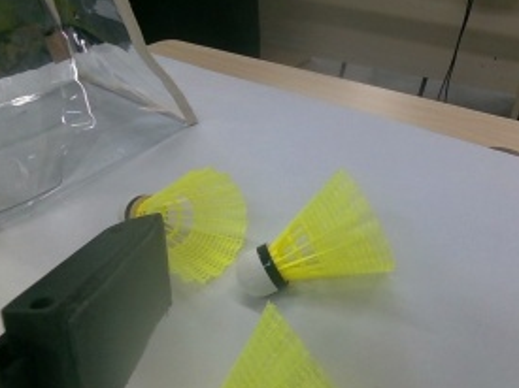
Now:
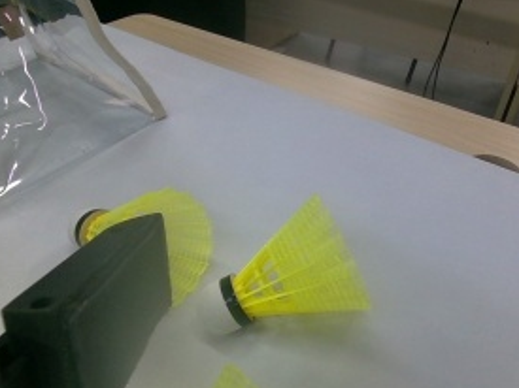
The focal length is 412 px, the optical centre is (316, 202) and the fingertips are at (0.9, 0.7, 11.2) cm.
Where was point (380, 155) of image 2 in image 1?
[398, 147]
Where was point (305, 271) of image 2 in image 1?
[333, 232]
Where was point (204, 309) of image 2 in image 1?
[245, 272]
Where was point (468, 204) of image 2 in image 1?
[484, 186]
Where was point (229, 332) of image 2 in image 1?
[267, 294]
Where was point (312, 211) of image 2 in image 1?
[338, 182]
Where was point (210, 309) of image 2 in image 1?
[250, 271]
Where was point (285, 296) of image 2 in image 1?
[316, 257]
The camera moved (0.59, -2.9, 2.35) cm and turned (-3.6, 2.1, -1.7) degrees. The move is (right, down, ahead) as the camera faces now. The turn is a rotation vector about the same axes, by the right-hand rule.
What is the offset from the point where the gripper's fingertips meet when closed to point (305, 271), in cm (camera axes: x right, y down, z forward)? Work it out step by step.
Same point in image 1: (333, 232)
Lens distortion: small
Corrected for the turn = (333, 232) rotated by (3.6, -2.1, 1.7) degrees = (317, 206)
Shift in y = 206 − 271 = -65 px
Pixels from centre = 206 − 202 = 4 px
Depth = (focal length × move down − pixels from centre × move ahead) ÷ shift = (412 × (-2.9) − 4 × 2.35) ÷ (-65) = (-1194.8 − 9.4) ÷ (-65) = -1204.2 ÷ (-65) = 18.5 cm
Right of the camera = (x − centre x) × depth ÷ focal length = (305 − 316) × 18.5 ÷ 412 = -0.5 cm
Down from the camera = (y − centre y) × depth ÷ focal length = (271 − 202) × 18.5 ÷ 412 = 3.1 cm
Offset = (right, down, depth) − fingertips = (-0.5, 3.1, 18.5) − (0.9, 0.7, 11.2) = (-1.4, 2.4, 7.3) cm
Between the fingers? no
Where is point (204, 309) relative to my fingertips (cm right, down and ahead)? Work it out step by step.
Same point in image 1: (245, 272)
Lens distortion: small
Corrected for the turn = (245, 272) rotated by (3.6, -2.1, 1.7) degrees = (228, 244)
Shift in y = 244 − 309 = -65 px
Pixels from centre = 244 − 202 = 42 px
Depth = (focal length × move down − pixels from centre × move ahead) ÷ shift = (412 × (-2.9) − 42 × 2.35) ÷ (-65) = (-1194.8 − 98.7) ÷ (-65) = -1293.5 ÷ (-65) = 19.9 cm
Right of the camera = (x − centre x) × depth ÷ focal length = (204 − 316) × 19.9 ÷ 412 = -5.4 cm
Down from the camera = (y − centre y) × depth ÷ focal length = (309 − 202) × 19.9 ÷ 412 = 5.2 cm
Offset = (right, down, depth) − fingertips = (-5.4, 5.2, 19.9) − (0.9, 0.7, 11.2) = (-6.3, 4.5, 8.7) cm
Between the fingers? no
